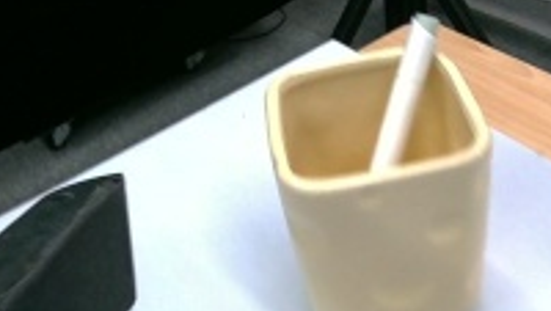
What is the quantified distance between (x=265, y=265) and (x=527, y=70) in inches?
10.39

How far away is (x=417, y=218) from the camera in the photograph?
0.723ft

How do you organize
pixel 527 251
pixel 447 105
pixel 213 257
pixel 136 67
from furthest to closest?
pixel 136 67 > pixel 213 257 > pixel 527 251 > pixel 447 105

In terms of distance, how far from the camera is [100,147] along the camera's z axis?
5.070ft

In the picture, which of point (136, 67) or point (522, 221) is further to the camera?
point (136, 67)

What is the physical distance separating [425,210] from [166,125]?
139.3 cm

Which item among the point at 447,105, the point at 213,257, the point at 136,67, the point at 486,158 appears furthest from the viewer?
the point at 136,67

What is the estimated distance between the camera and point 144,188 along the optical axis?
1.322ft

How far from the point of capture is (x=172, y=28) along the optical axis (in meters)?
1.528

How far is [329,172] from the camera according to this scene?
29.8cm

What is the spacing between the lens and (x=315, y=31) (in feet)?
5.940

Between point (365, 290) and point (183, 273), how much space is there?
0.129 metres

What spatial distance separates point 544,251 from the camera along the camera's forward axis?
29.9 cm

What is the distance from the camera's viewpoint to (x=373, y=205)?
214 millimetres

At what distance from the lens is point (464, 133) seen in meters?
0.231

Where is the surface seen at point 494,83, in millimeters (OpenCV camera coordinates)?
(167, -55, 443)

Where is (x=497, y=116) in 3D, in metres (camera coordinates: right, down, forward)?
(0.158, -0.027, 0.415)

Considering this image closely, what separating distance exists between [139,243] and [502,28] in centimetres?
149.3

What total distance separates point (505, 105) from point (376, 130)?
0.179 metres

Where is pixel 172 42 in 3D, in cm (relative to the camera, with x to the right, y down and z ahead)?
(-25.8, -28.6, 155.0)

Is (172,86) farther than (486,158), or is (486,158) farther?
(172,86)

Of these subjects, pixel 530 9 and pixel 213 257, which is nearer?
pixel 213 257

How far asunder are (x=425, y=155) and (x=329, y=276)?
7.5 centimetres
